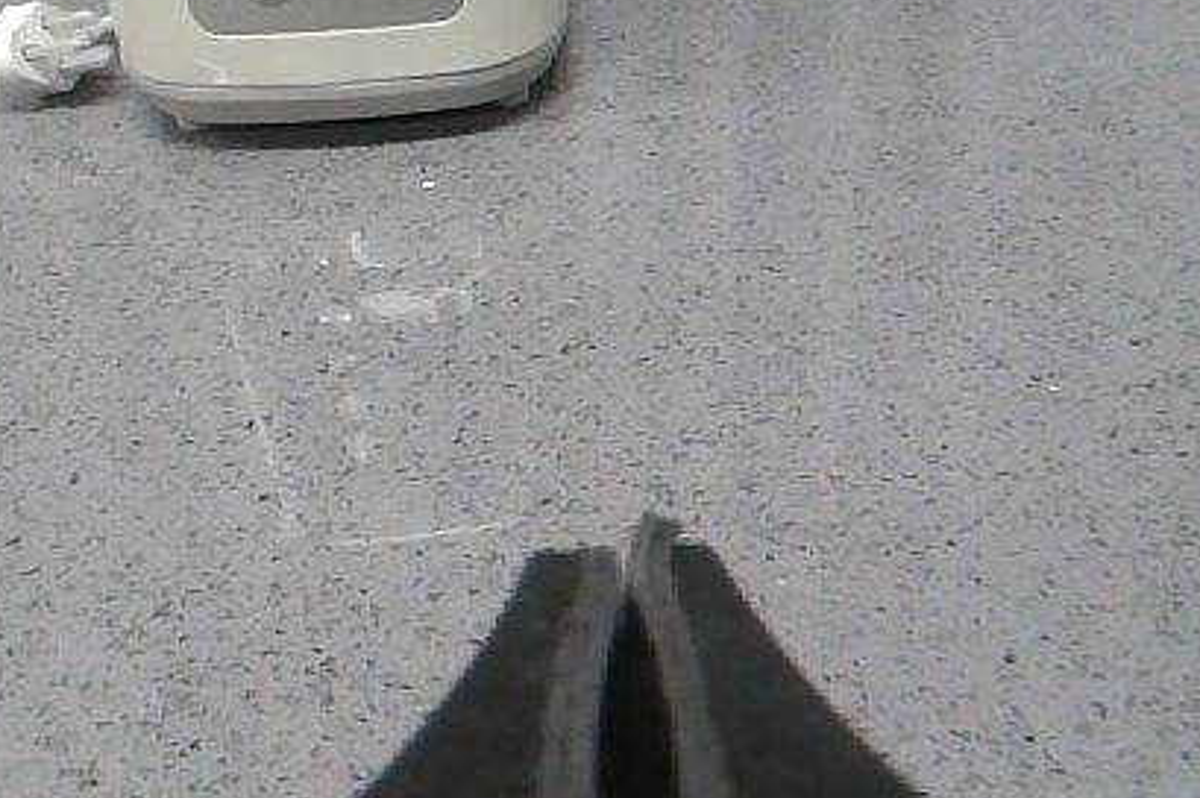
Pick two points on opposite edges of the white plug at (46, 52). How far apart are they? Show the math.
Actual size ≈ 3.2 cm
Edges: (30, 2), (60, 91)
Size in the image = √((60 - 30)² + (91 - 2)²) = 94 px
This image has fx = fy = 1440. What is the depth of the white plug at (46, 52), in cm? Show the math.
Distance from the camera = focal length × actual size / size in the image = 1440 × 3.2 / 94 = 49.0 cm
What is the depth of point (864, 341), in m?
0.38
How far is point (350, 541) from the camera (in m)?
0.33
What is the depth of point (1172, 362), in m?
0.37
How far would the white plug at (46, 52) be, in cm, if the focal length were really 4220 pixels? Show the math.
Distance from the camera = focal length × actual size / size in the image = 4220 × 3.2 / 94 = 143.7 cm
